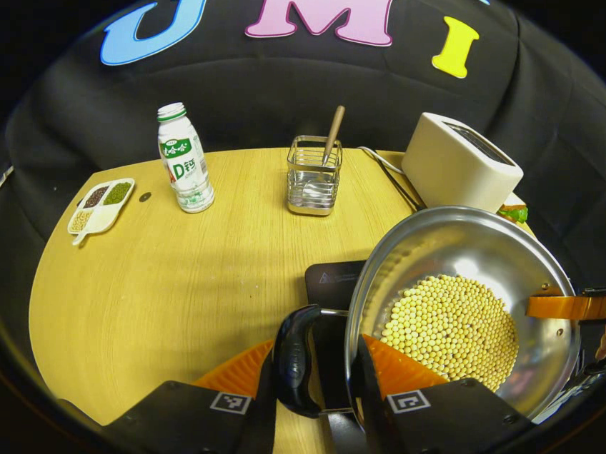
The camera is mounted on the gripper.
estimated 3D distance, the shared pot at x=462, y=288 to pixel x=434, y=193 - 0.218 m
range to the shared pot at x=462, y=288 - 0.197 m
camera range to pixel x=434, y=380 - 0.067 m
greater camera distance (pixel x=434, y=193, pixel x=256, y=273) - pixel x=434, y=193
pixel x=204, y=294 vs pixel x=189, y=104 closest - pixel x=204, y=294
